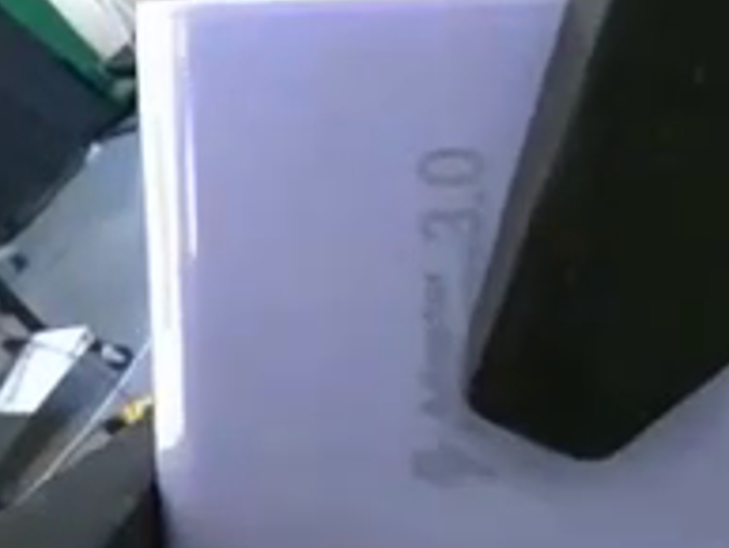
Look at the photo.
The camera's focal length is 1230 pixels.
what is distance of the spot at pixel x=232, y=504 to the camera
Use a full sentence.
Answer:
From the viewpoint of this photo, the spot at pixel x=232, y=504 is 93 mm away.
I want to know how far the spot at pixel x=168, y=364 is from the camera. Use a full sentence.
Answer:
Seen from the camera, the spot at pixel x=168, y=364 lies at a depth of 93 mm.
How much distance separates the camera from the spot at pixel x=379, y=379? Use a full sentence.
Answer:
The camera is separated from the spot at pixel x=379, y=379 by 93 mm.
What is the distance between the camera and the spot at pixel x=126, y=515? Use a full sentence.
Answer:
Looking through the camera, the spot at pixel x=126, y=515 is about 84 mm away.
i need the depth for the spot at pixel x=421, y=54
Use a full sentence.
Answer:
The range from the camera to the spot at pixel x=421, y=54 is 90 mm.
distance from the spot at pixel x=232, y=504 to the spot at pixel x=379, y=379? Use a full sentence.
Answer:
Taking depth into account, the spot at pixel x=232, y=504 and the spot at pixel x=379, y=379 are 15 mm apart.
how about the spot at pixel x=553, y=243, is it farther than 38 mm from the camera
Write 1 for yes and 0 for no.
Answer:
1
